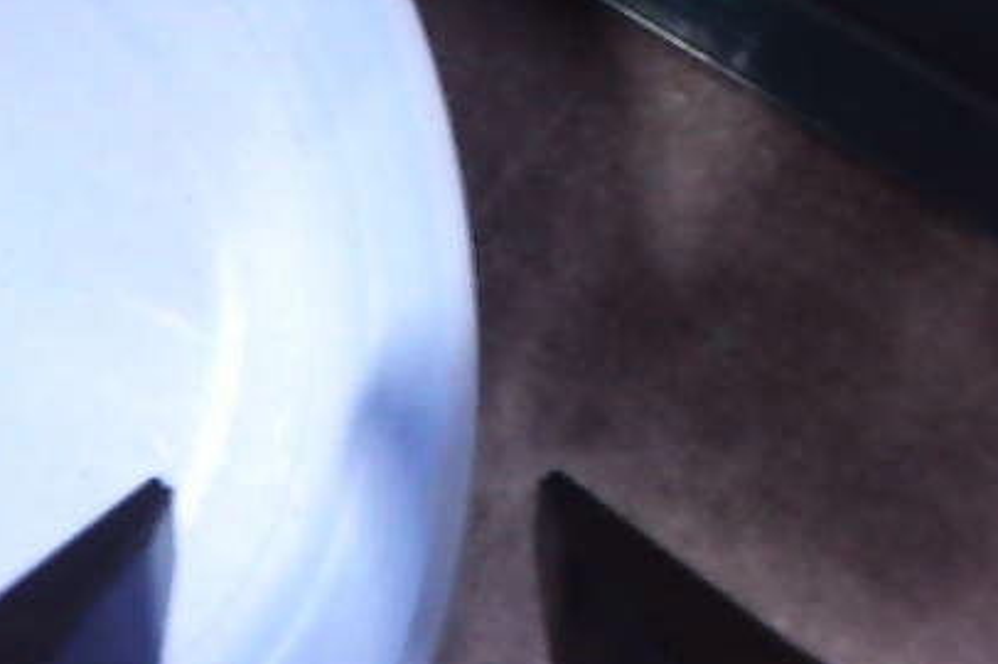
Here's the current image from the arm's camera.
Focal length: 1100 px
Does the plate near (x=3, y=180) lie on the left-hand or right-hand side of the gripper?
Left.

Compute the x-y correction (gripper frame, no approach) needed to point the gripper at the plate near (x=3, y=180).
2.0 in to the left; 0.9 in up.

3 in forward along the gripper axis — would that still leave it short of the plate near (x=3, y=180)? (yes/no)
No.

